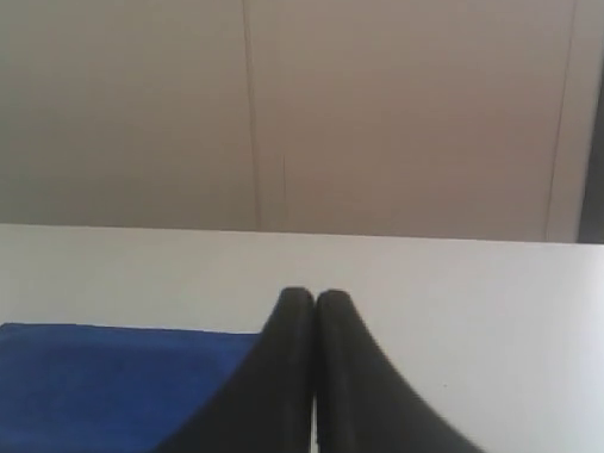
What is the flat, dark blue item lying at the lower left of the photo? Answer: It looks like a towel or cloth spread out flat.
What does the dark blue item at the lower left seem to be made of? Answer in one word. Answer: Fabric
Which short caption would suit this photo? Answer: Gripper above a blue cloth on a white table
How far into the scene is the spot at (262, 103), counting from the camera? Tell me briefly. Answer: Measured from the camera, the spot at (262, 103) is 89.2 centimeters away.
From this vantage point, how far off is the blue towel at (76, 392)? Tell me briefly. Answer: From where the picture was taken, the blue towel at (76, 392) is about 53.8 centimeters away.
